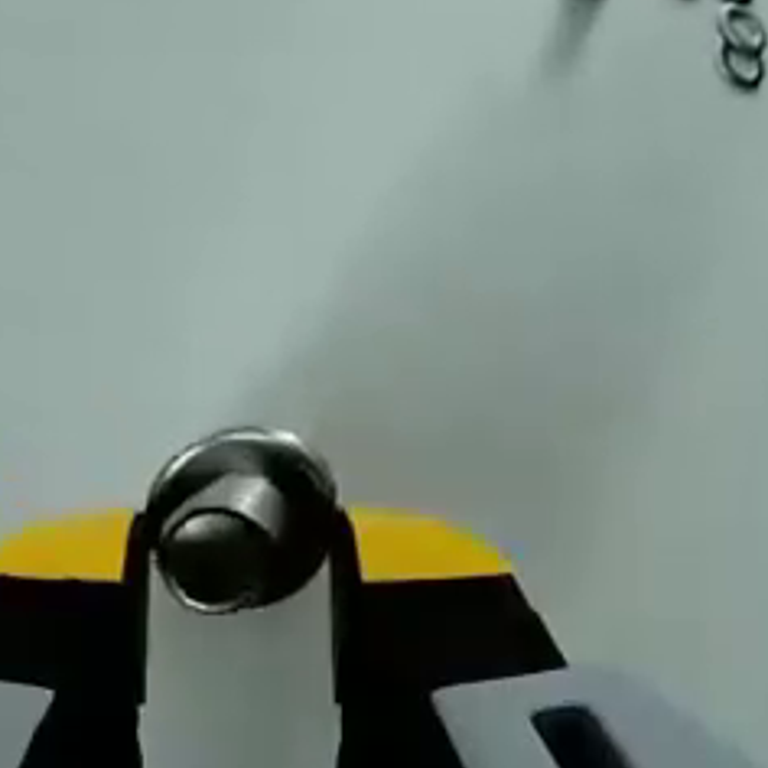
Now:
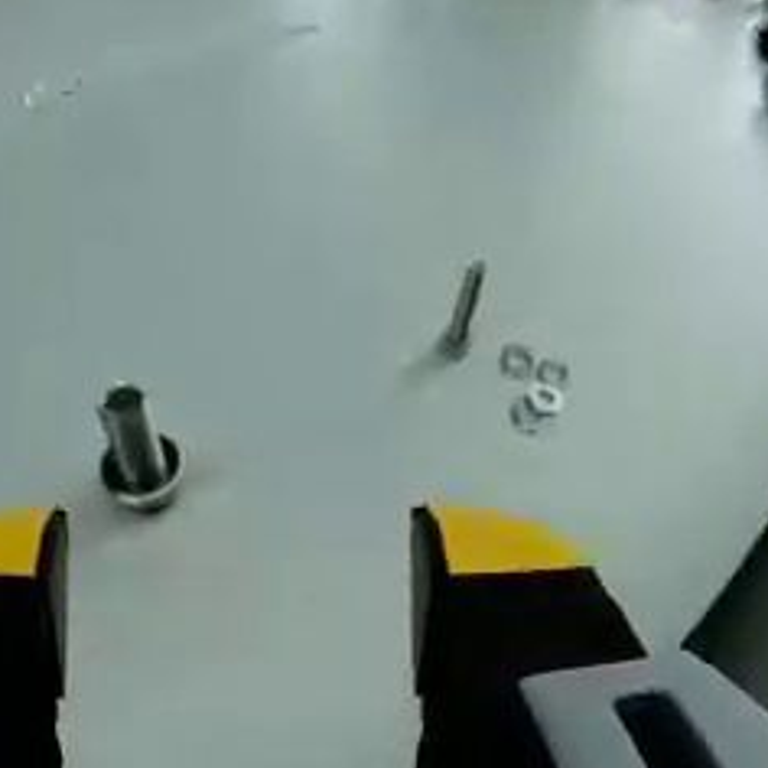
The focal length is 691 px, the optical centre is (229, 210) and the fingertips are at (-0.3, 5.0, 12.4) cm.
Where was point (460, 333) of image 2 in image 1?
out of view
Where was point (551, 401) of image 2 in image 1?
[750, 26]
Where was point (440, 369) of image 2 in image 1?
[589, 20]
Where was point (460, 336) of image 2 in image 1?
out of view
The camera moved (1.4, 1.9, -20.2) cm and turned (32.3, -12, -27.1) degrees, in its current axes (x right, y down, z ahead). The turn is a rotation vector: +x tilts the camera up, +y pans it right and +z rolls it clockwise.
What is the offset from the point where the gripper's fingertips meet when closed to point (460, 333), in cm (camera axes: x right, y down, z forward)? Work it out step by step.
Match in image 1: out of view, so can't triangulate
Depth: about 33.6 cm
Right of the camera: about 11.8 cm
Down from the camera: about 6.3 cm
Offset = (right, down, depth) - fingertips = (11.8, 6.3, 33.6) - (-0.3, 5.0, 12.4) = (12.1, 1.3, 21.2) cm
Between the fingers? no
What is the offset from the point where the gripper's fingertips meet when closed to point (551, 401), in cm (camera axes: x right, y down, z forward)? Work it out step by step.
Match in image 1: (750, 26)
Lens distortion: too large to triangulate
Depth: about 31.0 cm
Right of the camera: about 16.1 cm
Down from the camera: about 9.6 cm
Offset = (right, down, depth) - fingertips = (16.1, 9.6, 31.0) - (-0.3, 5.0, 12.4) = (16.4, 4.6, 18.6) cm
Between the fingers? no
